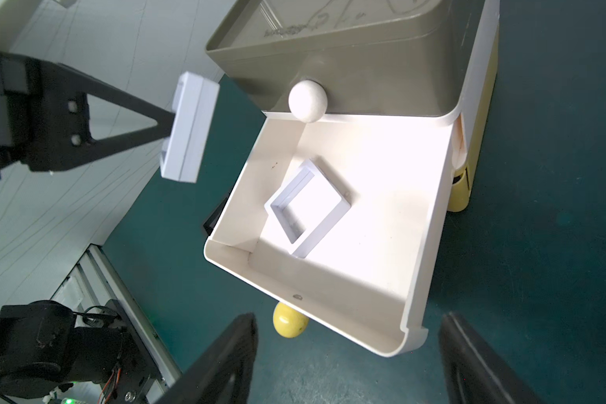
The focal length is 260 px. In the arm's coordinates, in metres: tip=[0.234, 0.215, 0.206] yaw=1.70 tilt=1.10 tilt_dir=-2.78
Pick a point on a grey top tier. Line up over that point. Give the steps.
Grey top tier: at (364, 70)
Where the gripper would land: (395, 351)
Offset right in the image: about 0.013 m, ignoring height (the point only appears left of the landing spot because of the viewpoint)
Offset up in the image: about 0.137 m
Image right, in the arm's axes = (cos(yaw), sin(yaw)) = (cos(1.70), sin(1.70)) = (-0.129, 0.992)
Image up, in the arm's axes = (-sin(yaw), cos(yaw)) = (-0.992, -0.129)
Move = offset right * image right + offset up * image up = 0.013 * (-0.129, 0.992) + 0.137 * (-0.992, -0.129) = (-0.138, -0.005) m
Goal = tip + move = (0.234, 0.215) + (-0.138, -0.005) = (0.096, 0.210) m
Distance to move = sqrt((-0.138)^2 + (-0.005)^2) = 0.138 m
Lined up to begin with (within 0.02 m)? 0.138 >= 0.02, so no
